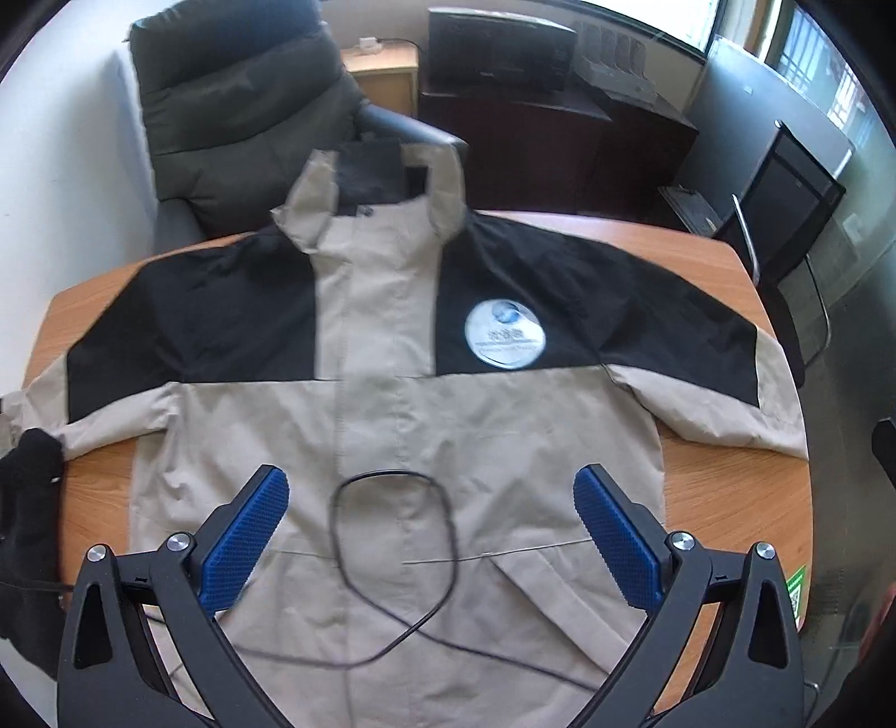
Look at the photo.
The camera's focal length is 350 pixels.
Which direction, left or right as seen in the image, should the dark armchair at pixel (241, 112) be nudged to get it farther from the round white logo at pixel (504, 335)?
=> Left
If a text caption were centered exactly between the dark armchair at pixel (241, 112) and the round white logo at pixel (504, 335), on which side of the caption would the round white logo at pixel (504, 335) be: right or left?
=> Right
